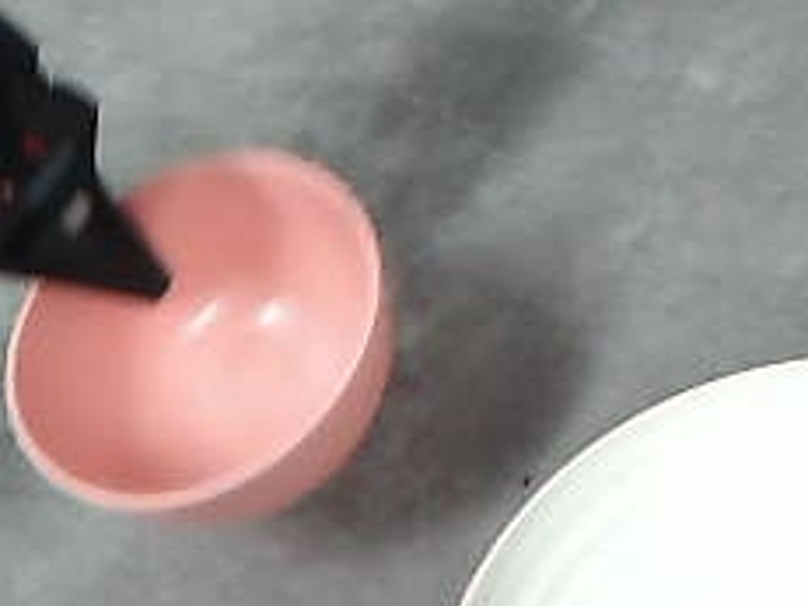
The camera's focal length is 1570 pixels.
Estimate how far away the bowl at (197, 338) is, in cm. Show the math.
Real span ≈ 12.4 cm
Edges: (69, 492), (361, 209)
Apparent span = √((361 - 69)² + (492 - 209)²) = 407 px
Distance = focal length · real span / apparent span = 1570 · 12.4 / 407 = 47.8 cm
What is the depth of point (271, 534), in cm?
51.3
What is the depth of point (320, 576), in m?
0.495
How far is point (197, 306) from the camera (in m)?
0.530
